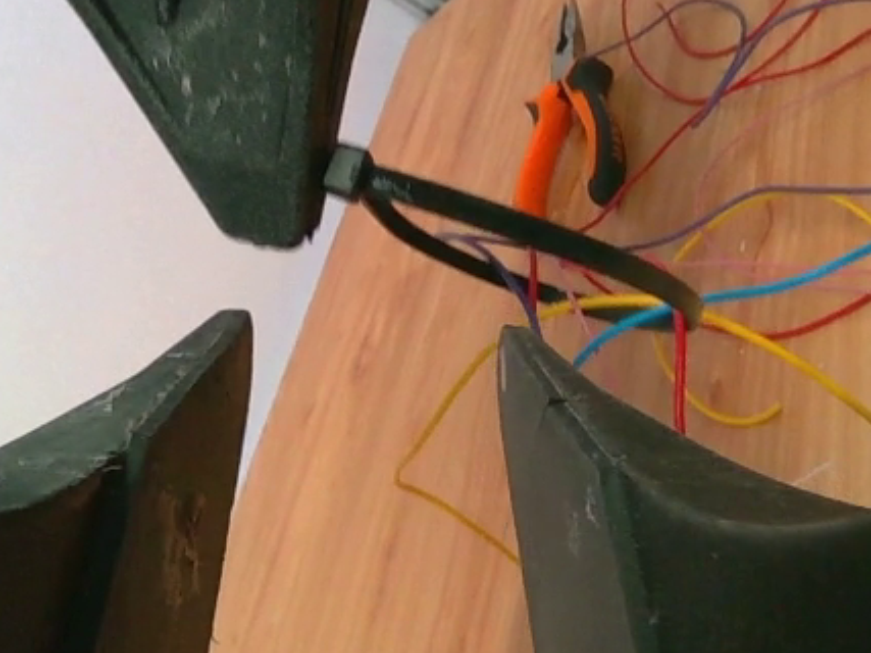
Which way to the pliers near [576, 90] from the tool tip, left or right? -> right
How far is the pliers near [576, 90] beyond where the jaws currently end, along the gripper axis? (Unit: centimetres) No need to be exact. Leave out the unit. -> 22
